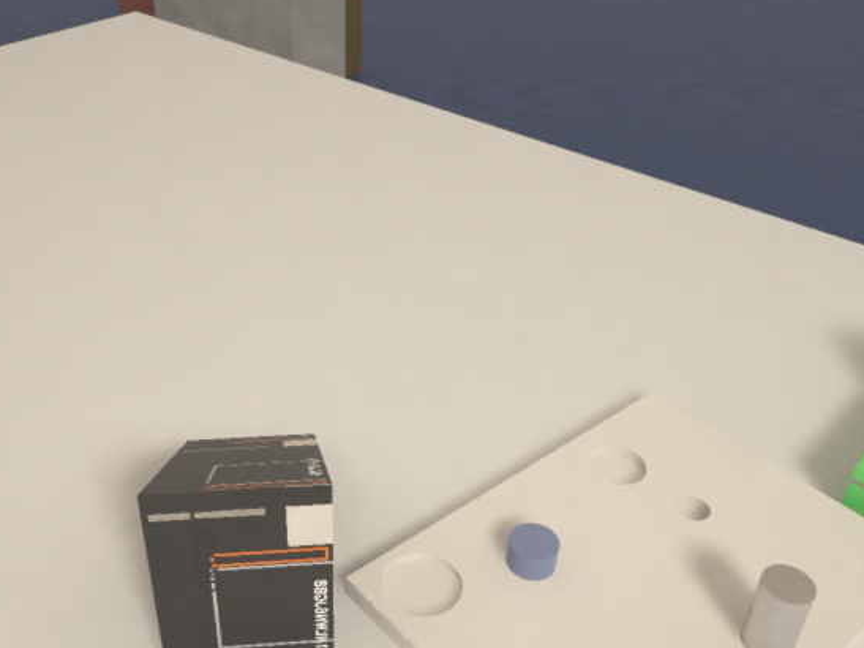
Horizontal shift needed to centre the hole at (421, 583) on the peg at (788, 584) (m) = 0.13
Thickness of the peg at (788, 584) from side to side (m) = 0.02
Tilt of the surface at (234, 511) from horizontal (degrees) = 90
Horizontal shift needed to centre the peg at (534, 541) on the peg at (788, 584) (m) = 0.09
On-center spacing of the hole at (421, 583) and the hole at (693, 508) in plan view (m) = 0.13
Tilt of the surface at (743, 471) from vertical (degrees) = 90
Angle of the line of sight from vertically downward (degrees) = 57
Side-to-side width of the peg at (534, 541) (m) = 0.02
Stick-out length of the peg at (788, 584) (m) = 0.03
